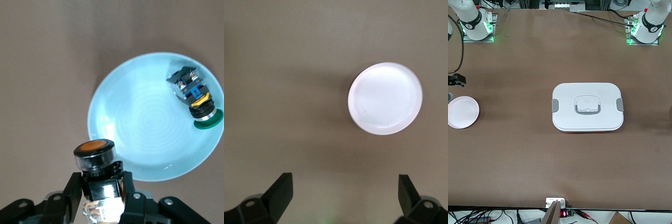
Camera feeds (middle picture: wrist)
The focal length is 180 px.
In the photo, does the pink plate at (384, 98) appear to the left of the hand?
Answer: No
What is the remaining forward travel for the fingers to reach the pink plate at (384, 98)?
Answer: 309 mm
